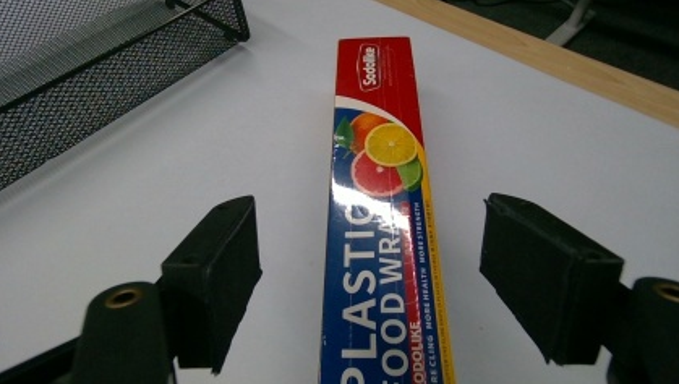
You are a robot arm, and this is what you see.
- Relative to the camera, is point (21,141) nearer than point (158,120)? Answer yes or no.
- Yes.
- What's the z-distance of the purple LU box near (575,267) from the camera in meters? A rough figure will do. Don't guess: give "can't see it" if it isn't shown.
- can't see it
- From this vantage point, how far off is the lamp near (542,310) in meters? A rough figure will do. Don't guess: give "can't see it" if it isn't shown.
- can't see it
